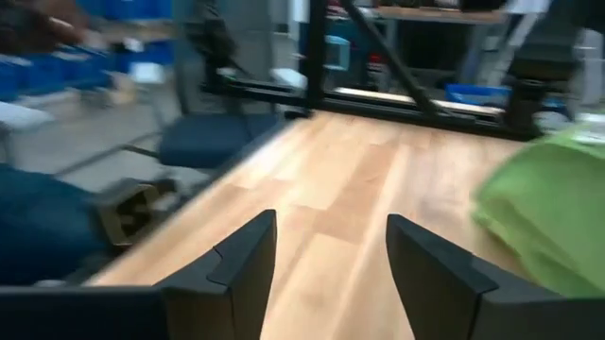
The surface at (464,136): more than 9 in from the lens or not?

yes

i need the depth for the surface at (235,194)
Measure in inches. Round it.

14

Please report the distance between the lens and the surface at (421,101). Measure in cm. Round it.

53

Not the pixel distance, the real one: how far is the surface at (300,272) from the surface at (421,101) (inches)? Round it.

16

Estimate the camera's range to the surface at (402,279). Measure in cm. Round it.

9

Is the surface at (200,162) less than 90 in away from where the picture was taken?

yes

